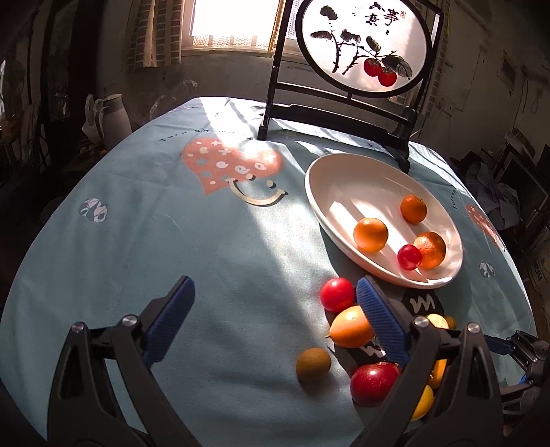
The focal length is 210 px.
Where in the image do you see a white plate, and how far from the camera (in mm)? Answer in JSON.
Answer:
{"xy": [330, 193], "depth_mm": 285}

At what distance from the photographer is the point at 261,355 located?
5.33 inches

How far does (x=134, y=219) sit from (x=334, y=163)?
0.288m

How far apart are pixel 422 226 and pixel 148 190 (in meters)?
0.395

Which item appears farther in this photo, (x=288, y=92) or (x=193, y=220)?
(x=288, y=92)

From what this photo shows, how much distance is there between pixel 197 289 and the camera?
164 millimetres

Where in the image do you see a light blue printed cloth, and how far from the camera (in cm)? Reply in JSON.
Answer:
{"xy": [172, 241], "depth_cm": 19.0}

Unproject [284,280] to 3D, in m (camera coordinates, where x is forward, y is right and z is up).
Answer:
(0.187, 0.009, -0.057)

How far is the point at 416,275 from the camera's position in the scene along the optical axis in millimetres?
201

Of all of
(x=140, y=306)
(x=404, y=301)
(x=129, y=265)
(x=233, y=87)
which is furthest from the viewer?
(x=233, y=87)

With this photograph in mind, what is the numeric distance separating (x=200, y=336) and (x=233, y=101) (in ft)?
1.993

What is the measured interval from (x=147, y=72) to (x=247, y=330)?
129.8 cm

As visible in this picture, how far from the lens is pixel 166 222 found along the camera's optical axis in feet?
0.666

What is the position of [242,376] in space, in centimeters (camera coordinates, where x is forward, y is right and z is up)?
(12.1, -2.4, -11.6)

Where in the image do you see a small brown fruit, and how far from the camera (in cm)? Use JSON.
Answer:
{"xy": [314, 364], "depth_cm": 12.0}

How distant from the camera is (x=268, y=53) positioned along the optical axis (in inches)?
30.25

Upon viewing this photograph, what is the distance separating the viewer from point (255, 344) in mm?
142

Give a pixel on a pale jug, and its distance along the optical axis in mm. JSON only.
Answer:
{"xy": [115, 113], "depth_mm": 582}

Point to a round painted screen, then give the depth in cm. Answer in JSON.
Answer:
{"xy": [364, 48], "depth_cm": 30.8}

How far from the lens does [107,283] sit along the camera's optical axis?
0.142m

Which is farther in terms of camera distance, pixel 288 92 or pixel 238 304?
pixel 288 92

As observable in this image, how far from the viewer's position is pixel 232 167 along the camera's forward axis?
294 mm
